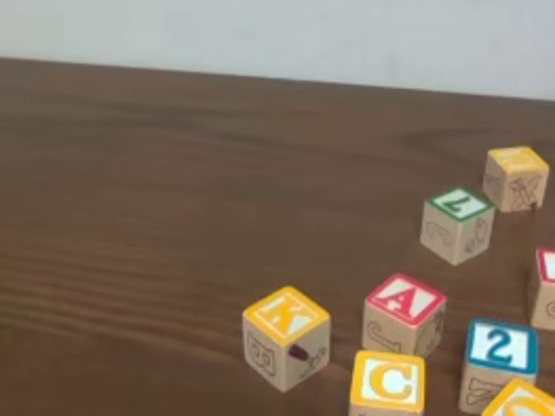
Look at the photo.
A grasp on the green-faced cube at pixel (456, 212) requires a jaw opening of about 4 centimetres.
